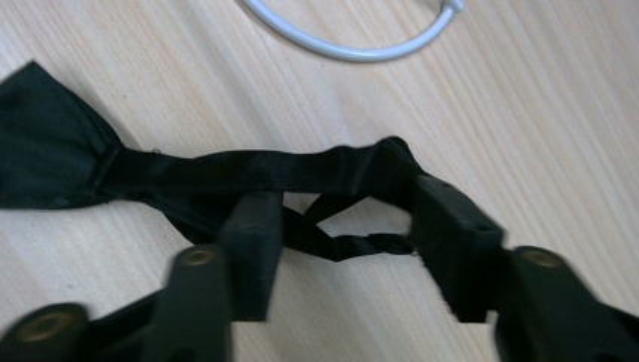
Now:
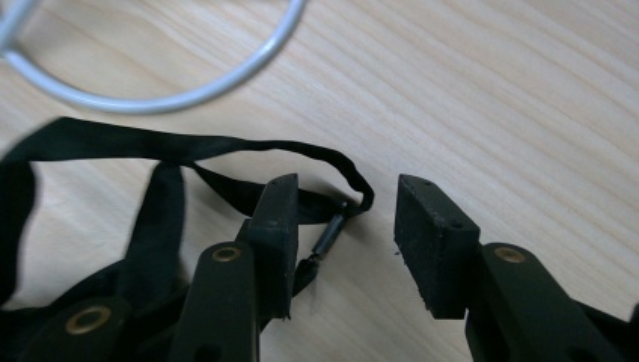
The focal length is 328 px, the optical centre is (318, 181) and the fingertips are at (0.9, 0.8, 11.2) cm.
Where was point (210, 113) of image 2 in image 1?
[352, 76]
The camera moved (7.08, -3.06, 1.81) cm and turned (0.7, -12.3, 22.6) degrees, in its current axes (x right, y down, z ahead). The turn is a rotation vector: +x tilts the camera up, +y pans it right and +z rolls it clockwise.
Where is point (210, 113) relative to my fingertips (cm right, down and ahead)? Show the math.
In image 1: (352, 76)
Lens distortion: small
Corrected for the turn = (352, 76) rotated by (-0.7, 12.3, -22.6) degrees = (379, 58)
Disparity in x = 379 - 210 = 169 px
Pixels from centre = 379 - 318 = 61 px
Depth = (focal length * move right - pixels from centre * move ahead) / disparity = (328 * 7.08 - 61 * 1.81) / 169 = (2322.24 - 110.41) / 169 = 2211.83 / 169 = 13.1 cm
Right of the camera = (x - centre x) * depth / focal length = (210 - 318) * 13.1 / 328 = -4.3 cm
Down from the camera = (y - centre y) * depth / focal length = (113 - 181) * 13.1 / 328 = -2.7 cm
Offset = (right, down, depth) - fingertips = (-4.3, -2.7, 13.1) - (0.9, 0.8, 11.2) = (-5.2, -3.5, 1.9) cm
Between the fingers? no
